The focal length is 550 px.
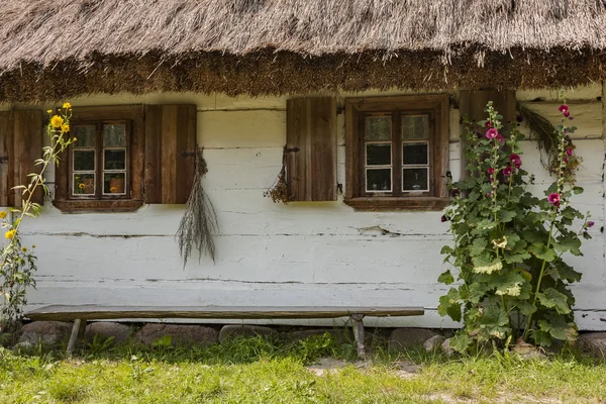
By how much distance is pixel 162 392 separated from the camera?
3.00m

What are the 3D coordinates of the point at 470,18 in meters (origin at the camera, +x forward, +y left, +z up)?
(3.63, -1.10, 1.21)

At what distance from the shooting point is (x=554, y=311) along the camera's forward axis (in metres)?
3.53

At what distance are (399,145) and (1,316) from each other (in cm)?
331

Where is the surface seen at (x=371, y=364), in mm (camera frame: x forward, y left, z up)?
(3488, -432, -1026)

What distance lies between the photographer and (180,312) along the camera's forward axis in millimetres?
3809

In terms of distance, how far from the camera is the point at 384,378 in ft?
10.5

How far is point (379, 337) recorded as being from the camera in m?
4.03

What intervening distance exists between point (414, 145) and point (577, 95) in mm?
1195

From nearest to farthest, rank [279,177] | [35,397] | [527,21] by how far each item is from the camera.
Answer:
1. [35,397]
2. [527,21]
3. [279,177]

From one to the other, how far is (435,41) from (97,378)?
2.91 meters

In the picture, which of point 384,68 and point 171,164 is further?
point 171,164

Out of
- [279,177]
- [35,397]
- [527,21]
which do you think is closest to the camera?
[35,397]

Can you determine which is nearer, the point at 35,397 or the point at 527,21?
the point at 35,397

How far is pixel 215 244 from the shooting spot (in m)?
4.31

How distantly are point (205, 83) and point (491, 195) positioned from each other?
208 cm

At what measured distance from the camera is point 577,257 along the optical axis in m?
3.91

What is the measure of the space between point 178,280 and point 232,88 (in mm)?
1558

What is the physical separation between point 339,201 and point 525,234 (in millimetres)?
1338

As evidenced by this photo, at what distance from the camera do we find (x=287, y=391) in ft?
9.59

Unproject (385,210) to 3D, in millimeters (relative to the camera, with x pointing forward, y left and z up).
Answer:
(4129, -617, -64)

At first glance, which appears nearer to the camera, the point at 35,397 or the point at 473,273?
the point at 35,397

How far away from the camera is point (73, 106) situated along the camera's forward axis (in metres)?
4.49
